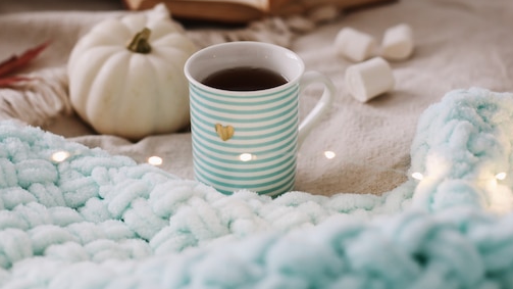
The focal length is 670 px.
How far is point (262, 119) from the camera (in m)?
0.683
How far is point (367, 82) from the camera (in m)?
0.892
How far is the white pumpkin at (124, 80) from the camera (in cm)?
84.0
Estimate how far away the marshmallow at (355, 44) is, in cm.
100.6
